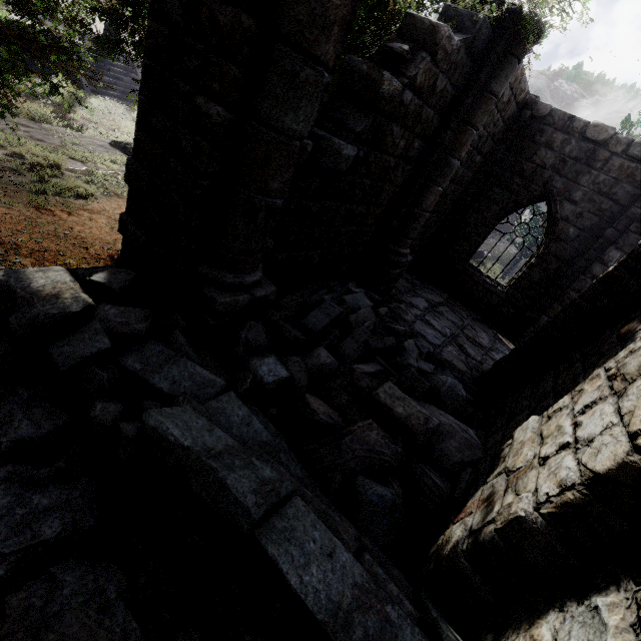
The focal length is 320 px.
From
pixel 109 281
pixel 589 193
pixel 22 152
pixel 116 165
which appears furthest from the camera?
pixel 116 165

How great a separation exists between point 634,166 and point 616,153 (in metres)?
0.56

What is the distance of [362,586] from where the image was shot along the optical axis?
183 centimetres

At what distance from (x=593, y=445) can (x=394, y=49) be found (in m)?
5.57

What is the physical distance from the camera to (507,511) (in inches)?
84.1

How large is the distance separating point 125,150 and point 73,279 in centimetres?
1057

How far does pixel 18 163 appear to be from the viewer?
7.75 meters

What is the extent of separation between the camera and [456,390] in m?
5.12

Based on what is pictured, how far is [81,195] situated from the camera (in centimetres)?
804

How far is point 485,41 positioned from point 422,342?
5811 millimetres

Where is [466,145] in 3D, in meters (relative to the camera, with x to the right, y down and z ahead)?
(3.11, -3.73, 6.84)

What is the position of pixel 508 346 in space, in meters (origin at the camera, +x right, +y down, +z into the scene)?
(5.85, 0.80, 9.99)

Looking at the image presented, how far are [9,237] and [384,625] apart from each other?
793cm

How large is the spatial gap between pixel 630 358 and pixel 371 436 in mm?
2213

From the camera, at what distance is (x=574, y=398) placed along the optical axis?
104 inches

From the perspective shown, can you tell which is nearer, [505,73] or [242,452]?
[242,452]

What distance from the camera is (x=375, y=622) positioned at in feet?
5.66

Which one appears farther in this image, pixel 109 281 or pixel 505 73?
pixel 505 73

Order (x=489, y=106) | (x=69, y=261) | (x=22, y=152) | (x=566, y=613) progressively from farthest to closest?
(x=22, y=152) > (x=489, y=106) > (x=69, y=261) > (x=566, y=613)

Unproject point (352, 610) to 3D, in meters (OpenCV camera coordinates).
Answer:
(0.17, 1.56, 1.73)

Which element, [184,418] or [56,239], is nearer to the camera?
[184,418]

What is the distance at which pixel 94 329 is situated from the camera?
3.16 m

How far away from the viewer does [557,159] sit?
9.38 metres
